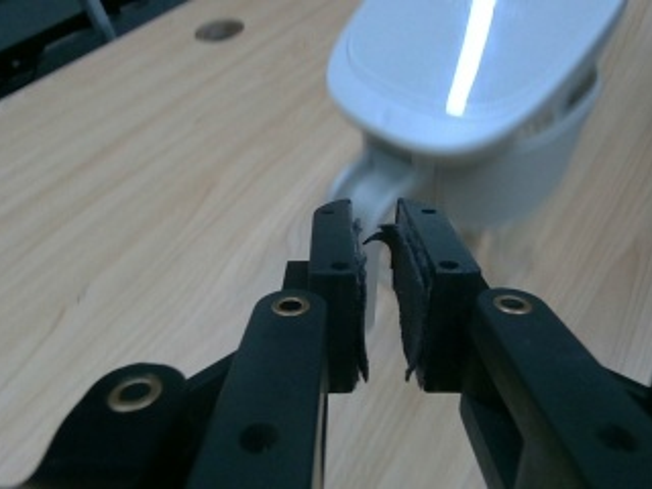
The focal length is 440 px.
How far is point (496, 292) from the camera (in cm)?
8.1
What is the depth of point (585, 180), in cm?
26.5
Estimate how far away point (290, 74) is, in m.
0.372
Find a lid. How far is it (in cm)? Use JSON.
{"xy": [449, 68], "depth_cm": 13.1}
